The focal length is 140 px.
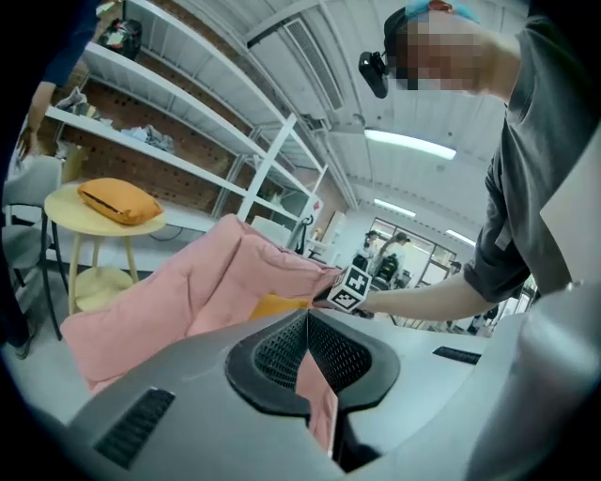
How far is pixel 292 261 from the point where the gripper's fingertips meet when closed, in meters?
0.468

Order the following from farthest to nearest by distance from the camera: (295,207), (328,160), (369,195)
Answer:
(369,195) → (328,160) → (295,207)

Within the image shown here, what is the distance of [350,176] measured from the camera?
4.020 meters

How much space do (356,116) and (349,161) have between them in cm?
192.6

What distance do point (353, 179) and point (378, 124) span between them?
2239 millimetres

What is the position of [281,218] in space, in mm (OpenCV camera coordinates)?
(-411, -371, 2498)

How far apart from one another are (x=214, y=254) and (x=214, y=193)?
1541 mm

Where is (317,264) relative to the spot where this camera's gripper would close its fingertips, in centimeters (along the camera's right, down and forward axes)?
(5.2, 5.9, 51.2)

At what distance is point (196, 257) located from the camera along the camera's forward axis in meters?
0.438

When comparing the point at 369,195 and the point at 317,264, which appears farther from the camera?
the point at 369,195

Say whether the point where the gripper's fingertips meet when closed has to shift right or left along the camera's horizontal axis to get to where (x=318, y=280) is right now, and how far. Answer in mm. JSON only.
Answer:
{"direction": "right", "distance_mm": 52}

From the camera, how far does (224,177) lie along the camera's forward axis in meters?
1.649

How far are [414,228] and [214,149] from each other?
245.90 inches

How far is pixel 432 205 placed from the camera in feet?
9.436

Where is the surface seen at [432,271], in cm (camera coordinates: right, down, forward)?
(461.8, 118.8, 403.3)

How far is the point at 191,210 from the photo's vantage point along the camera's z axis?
1.347m

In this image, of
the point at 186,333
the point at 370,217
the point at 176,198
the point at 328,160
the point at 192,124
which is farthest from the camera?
the point at 370,217

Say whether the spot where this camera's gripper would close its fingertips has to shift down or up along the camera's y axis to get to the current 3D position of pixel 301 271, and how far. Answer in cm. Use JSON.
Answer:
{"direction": "down", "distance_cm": 8.0}

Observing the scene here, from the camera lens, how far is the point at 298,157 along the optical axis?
2.023m

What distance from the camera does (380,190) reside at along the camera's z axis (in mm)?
3556

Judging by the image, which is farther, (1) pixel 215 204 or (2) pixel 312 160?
(2) pixel 312 160

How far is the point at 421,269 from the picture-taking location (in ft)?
14.033

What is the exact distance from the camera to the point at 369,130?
156.4 centimetres

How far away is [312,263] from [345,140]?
3033 millimetres

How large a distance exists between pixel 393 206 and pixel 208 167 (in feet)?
14.172

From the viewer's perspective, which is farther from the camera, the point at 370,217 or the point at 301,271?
the point at 370,217

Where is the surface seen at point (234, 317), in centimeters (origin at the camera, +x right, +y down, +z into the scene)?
(-27.2, 30.4, 48.0)
